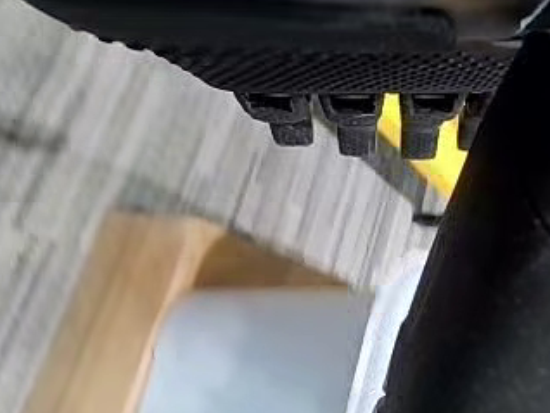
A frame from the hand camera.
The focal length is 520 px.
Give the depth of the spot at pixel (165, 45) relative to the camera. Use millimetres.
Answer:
around 76 millimetres
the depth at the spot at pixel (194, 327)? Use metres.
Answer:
around 0.565 metres
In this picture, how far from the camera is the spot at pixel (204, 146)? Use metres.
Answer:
around 0.851 metres
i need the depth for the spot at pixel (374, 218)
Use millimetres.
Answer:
around 1169 millimetres
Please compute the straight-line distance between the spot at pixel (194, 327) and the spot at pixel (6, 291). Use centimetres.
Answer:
around 24.5 centimetres
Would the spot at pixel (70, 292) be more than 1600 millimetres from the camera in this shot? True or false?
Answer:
false
